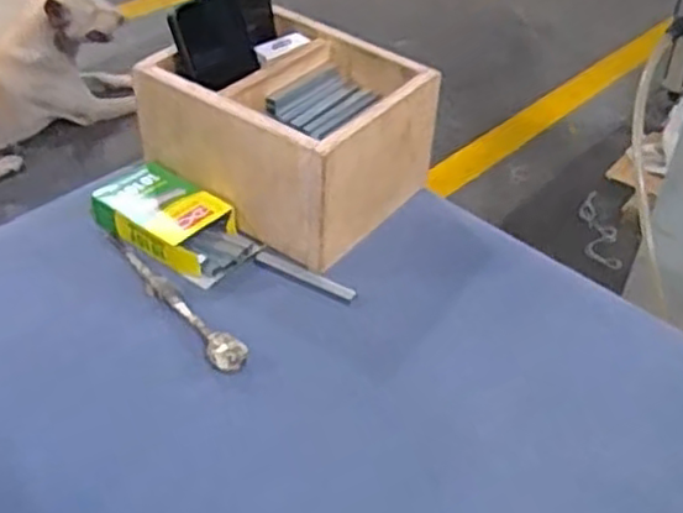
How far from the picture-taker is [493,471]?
0.606 m

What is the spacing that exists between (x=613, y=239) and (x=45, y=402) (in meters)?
1.613

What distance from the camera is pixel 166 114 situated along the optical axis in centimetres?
77.9

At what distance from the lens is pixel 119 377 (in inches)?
25.93

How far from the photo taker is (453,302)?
0.741m

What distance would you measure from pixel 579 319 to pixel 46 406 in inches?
17.73

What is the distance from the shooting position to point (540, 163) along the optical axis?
2.231m

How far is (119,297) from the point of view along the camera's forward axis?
2.362 feet

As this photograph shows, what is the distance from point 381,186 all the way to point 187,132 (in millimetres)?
187

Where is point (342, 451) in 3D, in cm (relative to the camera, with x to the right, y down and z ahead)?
(0.2, 14.5, 61.7)

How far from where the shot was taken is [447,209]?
83.7 cm

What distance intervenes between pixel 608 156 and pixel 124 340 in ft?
6.073

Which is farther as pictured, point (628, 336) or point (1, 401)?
point (628, 336)

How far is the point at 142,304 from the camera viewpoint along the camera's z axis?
0.717 metres

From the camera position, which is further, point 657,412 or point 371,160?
point 371,160

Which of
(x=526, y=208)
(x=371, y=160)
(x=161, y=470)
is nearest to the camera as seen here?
(x=161, y=470)

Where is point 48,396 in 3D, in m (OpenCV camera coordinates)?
(-0.218, 0.104, 0.641)

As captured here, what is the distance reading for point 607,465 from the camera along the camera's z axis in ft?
2.021

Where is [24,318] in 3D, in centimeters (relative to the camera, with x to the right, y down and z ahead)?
(-25.5, 5.0, 69.4)

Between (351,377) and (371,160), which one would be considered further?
(371,160)

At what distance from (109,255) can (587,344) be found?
43.4 cm

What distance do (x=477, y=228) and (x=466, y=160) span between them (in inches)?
57.91

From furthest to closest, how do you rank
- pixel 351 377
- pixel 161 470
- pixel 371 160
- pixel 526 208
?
pixel 526 208 → pixel 371 160 → pixel 351 377 → pixel 161 470
